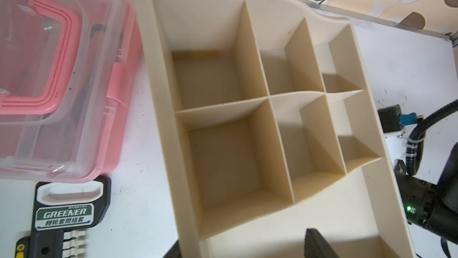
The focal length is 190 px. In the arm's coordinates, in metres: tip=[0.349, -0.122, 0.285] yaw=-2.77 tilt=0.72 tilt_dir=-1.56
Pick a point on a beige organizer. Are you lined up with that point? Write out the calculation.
Beige organizer: pixel (274, 148)
Where the gripper would land, going straight down: (211, 191)
Gap right in the image ~ 0.014 m
Gap up in the image ~ 0.044 m
Image right, in the arm's axes = (cos(yaw), sin(yaw)) = (cos(-2.77), sin(-2.77)) = (-0.932, -0.363)
Image up, in the arm's axes = (-sin(yaw), cos(yaw)) = (0.363, -0.932)
Move = gap right * image right + gap up * image up = 0.014 * (-0.932, -0.363) + 0.044 * (0.363, -0.932) = (0.003, -0.046) m
Target = tip + move = (0.349, -0.122) + (0.003, -0.046) = (0.352, -0.168) m
Length of the move = sqrt(0.003**2 + (-0.046)**2) = 0.046 m
Lined up (within 0.02 m)? 0.046 >= 0.02, so no
